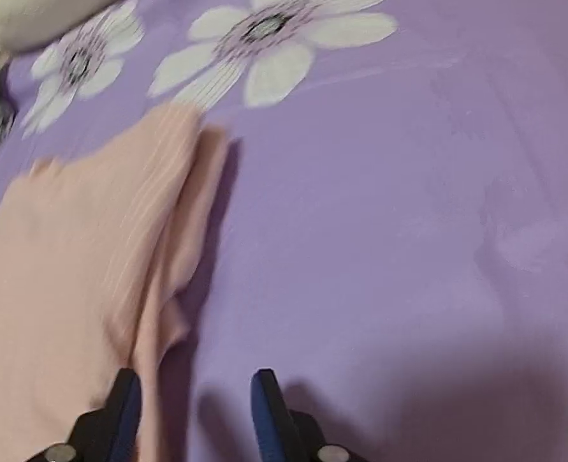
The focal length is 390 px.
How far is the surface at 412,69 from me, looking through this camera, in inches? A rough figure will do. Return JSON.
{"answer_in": 9}
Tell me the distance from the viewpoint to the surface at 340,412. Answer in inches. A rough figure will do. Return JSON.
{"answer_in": 5}
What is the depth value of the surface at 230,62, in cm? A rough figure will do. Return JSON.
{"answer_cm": 32}
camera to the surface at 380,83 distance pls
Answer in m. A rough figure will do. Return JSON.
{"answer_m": 0.23}
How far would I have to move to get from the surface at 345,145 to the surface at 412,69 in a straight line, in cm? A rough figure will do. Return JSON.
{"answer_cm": 8}
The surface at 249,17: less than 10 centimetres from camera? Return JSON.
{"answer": false}
